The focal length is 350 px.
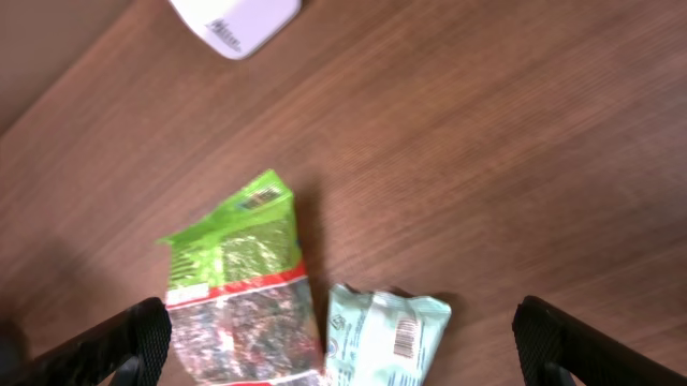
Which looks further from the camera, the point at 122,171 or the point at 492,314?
the point at 122,171

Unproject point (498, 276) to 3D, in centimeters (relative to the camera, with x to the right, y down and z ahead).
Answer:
(10.2, 5.5, 23.0)

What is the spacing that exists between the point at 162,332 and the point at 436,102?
22.8cm

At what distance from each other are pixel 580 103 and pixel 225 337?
29.2 centimetres

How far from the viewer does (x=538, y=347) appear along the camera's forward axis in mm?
85

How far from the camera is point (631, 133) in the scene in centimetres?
21.0

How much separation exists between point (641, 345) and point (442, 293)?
0.11m

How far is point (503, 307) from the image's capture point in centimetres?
22.7

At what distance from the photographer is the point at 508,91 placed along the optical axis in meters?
0.24

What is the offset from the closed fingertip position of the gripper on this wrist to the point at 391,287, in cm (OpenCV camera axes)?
(3.5, 3.6, 16.1)

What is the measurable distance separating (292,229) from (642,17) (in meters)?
0.27

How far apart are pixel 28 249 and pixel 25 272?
0.03 m

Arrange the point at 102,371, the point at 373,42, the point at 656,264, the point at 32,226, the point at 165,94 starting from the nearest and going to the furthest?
1. the point at 102,371
2. the point at 656,264
3. the point at 373,42
4. the point at 165,94
5. the point at 32,226

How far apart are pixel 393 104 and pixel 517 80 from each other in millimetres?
88

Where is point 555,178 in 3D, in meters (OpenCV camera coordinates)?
(0.136, -0.010, 0.223)

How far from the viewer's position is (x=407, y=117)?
26.5 centimetres

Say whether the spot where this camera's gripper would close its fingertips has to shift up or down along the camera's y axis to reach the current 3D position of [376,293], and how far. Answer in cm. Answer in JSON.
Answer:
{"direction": "down", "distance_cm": 3.9}

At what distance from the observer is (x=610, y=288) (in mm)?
206

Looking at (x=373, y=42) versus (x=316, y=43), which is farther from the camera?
(x=316, y=43)

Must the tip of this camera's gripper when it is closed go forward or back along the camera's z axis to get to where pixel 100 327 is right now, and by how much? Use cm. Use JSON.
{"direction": "back", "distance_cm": 2.0}

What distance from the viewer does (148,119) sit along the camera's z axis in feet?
1.23

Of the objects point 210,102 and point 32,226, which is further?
point 32,226

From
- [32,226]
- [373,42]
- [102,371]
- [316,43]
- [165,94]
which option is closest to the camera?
[102,371]

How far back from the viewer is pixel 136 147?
0.38 metres

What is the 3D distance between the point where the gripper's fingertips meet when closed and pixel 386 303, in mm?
159

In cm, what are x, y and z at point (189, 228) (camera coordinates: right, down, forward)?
(-12.5, 2.8, 28.1)

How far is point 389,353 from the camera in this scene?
0.23m
